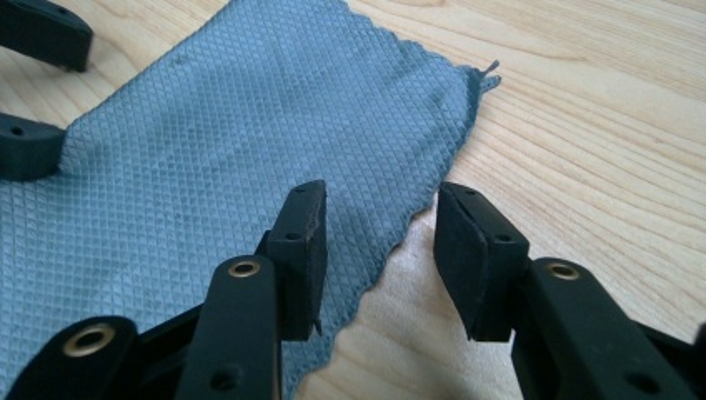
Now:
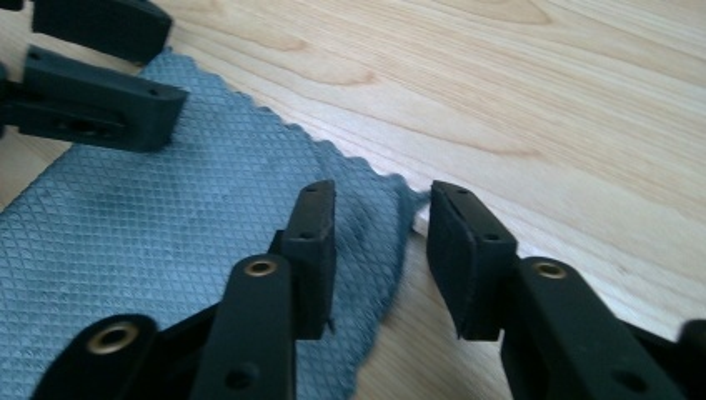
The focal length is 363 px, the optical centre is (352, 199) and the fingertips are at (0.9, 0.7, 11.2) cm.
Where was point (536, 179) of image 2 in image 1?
[584, 76]
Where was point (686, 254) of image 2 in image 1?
out of view
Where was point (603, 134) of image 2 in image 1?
[643, 49]
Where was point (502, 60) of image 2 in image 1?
out of view
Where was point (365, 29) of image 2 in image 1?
out of view
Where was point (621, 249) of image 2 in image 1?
[659, 127]
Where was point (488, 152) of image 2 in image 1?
[542, 56]
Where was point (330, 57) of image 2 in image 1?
out of view
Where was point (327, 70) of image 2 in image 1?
out of view
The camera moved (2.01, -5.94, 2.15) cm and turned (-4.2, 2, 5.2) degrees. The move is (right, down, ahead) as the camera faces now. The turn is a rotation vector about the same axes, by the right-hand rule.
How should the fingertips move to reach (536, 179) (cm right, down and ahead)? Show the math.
In image 1: (584, 76)
Lens distortion: small
Corrected for the turn = (584, 76) rotated by (4.2, -2, -5.2) degrees = (560, 28)
Parallax in y = 28 - 179 = -151 px
Pixels from centre = 28 - 199 = -171 px
Depth = (focal length * move down - pixels from centre * move ahead) / parallax = (363 * (-5.94) - (-171) * 2.15) / (-151) = (-2156.22 - (-367.65)) / (-151) = -1788.57 / (-151) = 11.8 cm
Right of the camera = (x - centre x) * depth / focal length = (536 - 352) * 11.8 / 363 = 6.0 cm
Down from the camera = (y - centre y) * depth / focal length = (179 - 199) * 11.8 / 363 = -0.7 cm
From the fingertips = (right, down, depth) - fingertips = (6.0, -0.7, 11.8) - (0.9, 0.7, 11.2) = (5.1, -1.4, 0.6) cm
Would closing now pinch that exact spot? no
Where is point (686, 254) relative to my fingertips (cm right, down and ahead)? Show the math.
In image 1: out of view, so can't triangulate
Estimated depth: about 10.5 cm
Right of the camera = (x - centre x) * depth / focal length = (686 - 352) * 10.5 / 363 = 9.7 cm
Down from the camera = (y - centre y) * depth / focal length = (254 - 199) * 10.5 / 363 = 1.6 cm
From the fingertips = (right, down, depth) - fingertips = (9.7, 1.6, 10.5) - (0.9, 0.7, 11.2) = (8.8, 0.9, -0.7) cm
Would closing now pinch that exact spot? no
